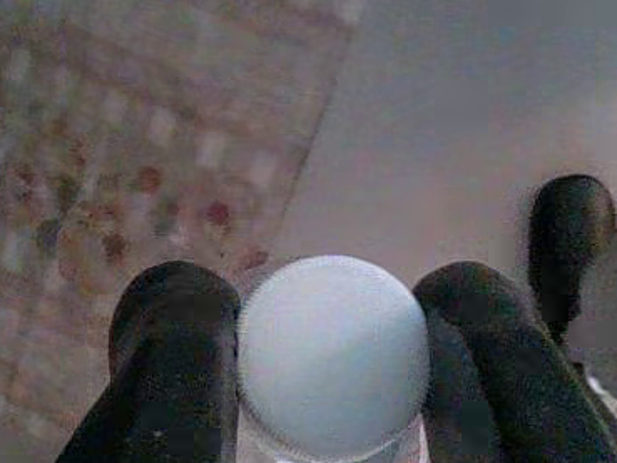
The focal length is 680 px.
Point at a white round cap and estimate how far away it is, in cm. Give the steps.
Pixel: (331, 333)
Edges: (324, 256), (341, 461)
Apparent size = √((341 − 324)² + (461 − 256)²) = 206 px
Physical size ≈ 2.7 cm
Depth = focal length × physical size / apparent size = 680 × 2.7 / 206 = 8.9 cm
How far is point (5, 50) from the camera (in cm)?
67.4
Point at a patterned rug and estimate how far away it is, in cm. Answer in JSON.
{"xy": [137, 34], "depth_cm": 64.7}
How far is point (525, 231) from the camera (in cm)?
60.6
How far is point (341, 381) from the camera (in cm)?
8.8
